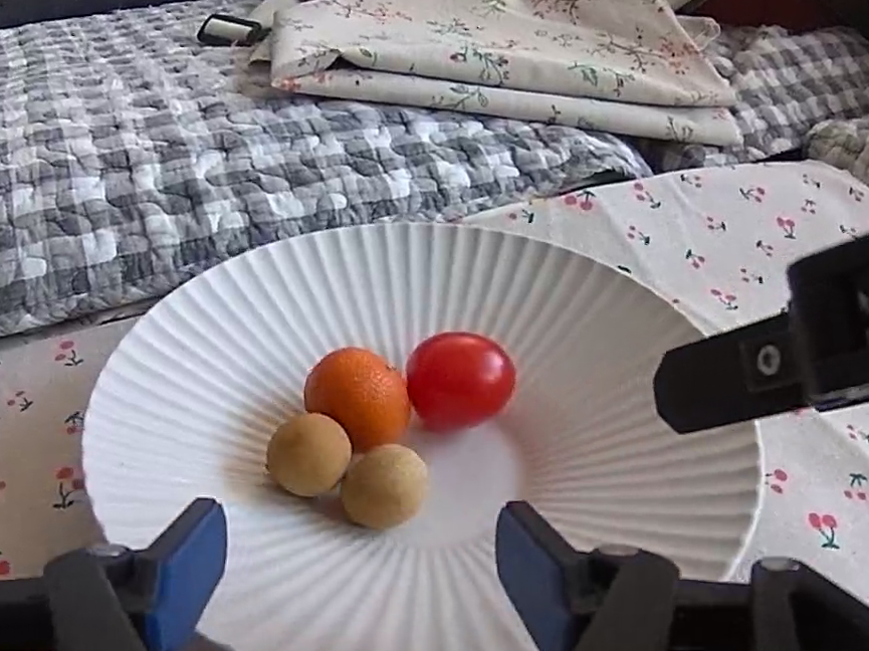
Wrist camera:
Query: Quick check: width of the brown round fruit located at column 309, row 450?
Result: 1.0 inches
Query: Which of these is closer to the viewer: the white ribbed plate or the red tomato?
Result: the white ribbed plate
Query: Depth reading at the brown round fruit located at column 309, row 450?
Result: 9.2 inches
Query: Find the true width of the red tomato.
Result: 1.4 inches
